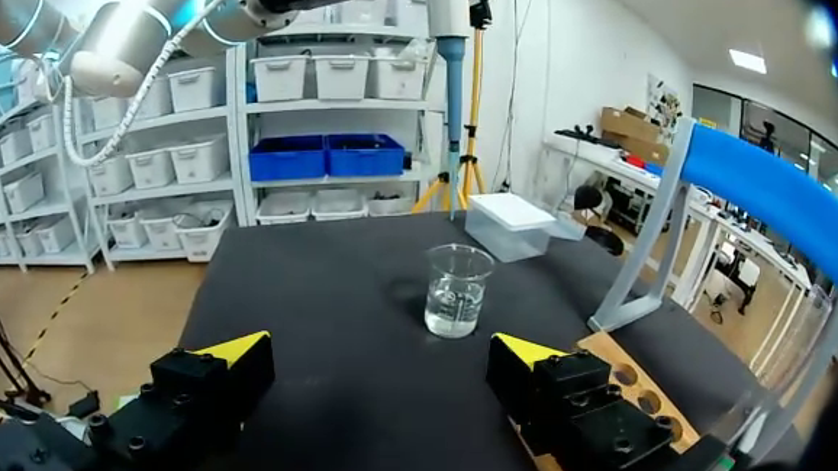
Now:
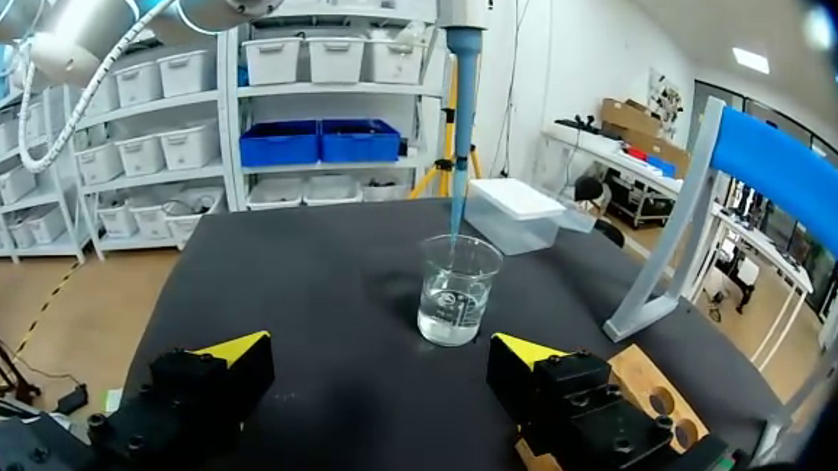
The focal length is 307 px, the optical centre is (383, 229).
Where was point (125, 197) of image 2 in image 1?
[135, 209]
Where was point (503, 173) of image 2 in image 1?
[505, 184]
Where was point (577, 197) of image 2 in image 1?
[577, 206]
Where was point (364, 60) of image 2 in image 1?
[369, 77]
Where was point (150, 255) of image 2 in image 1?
[160, 266]
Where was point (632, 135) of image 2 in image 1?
[632, 143]
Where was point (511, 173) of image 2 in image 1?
[512, 184]
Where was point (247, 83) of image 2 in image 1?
[255, 99]
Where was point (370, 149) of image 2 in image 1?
[375, 164]
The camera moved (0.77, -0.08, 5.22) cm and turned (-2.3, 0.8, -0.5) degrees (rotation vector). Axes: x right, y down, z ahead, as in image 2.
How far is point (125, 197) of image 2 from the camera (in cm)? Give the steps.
Same point in image 1: (135, 209)
Lens distortion: too large to triangulate
Depth ≈ 155.3 cm
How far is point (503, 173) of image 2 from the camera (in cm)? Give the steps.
Same point in image 1: (505, 184)
Lens distortion: too large to triangulate
Depth ≈ 239.3 cm
